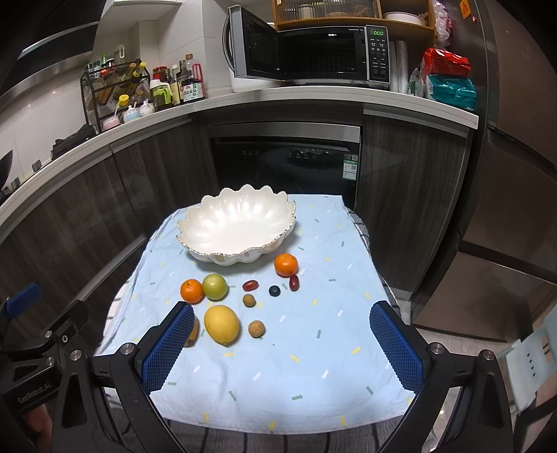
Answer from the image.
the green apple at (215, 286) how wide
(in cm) 5.0cm.
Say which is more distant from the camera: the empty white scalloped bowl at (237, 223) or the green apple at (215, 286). The empty white scalloped bowl.
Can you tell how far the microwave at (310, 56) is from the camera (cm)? 60.2cm.
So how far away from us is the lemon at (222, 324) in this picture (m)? 0.289m.
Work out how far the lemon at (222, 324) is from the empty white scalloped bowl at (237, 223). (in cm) 32.1cm.
